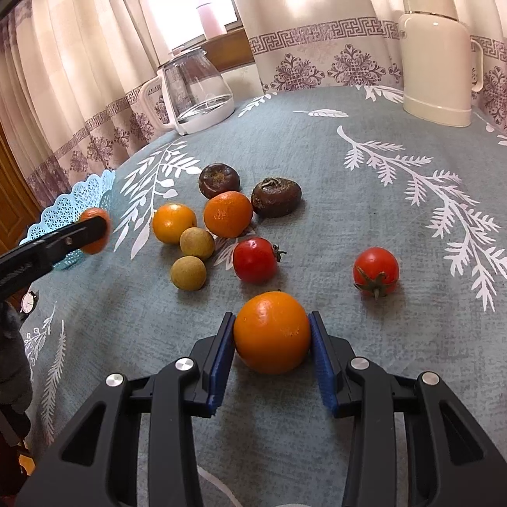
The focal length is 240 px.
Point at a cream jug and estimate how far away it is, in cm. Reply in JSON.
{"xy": [429, 87], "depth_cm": 22.9}
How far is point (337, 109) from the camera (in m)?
0.333
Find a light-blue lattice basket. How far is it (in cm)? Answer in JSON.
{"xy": [93, 192], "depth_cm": 32.1}
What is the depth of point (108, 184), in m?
0.309
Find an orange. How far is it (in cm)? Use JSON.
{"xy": [270, 328], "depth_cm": 10.0}
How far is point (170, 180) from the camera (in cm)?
31.1
